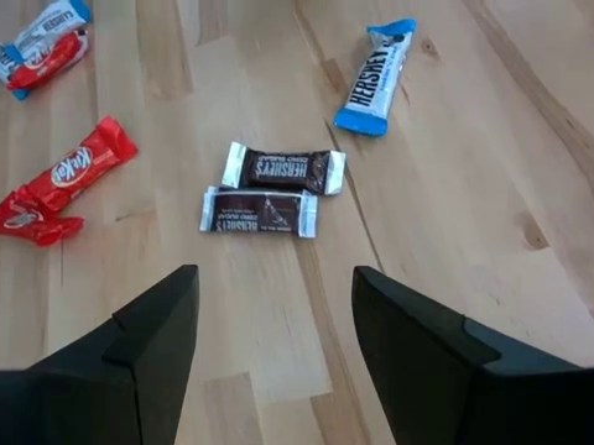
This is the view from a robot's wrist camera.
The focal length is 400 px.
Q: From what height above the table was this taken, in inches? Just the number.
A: 9.3
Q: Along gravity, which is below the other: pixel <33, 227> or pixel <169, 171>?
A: pixel <169, 171>
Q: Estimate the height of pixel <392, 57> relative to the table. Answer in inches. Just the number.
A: 0.6
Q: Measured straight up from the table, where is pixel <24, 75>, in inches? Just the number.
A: 0.6
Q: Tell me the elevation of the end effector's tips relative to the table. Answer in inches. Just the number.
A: 5.1
